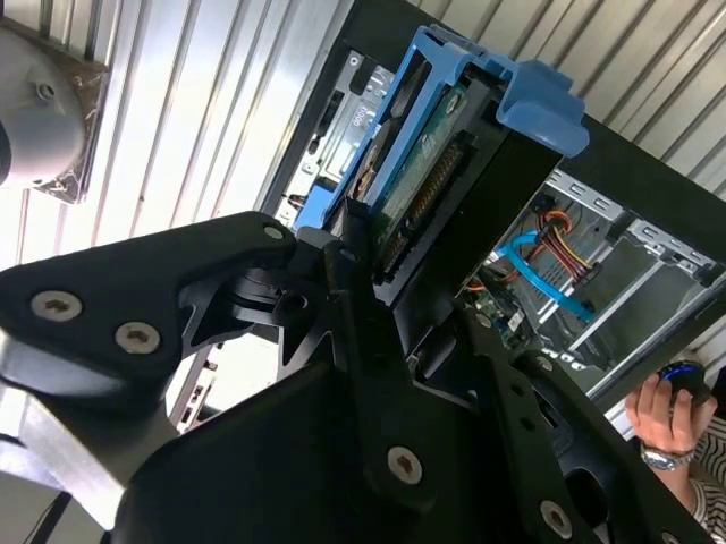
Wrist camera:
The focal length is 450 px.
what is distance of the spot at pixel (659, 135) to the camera 17.9 inches
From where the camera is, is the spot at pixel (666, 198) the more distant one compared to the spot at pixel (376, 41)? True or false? true
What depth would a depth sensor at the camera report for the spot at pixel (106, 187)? 19.5 inches
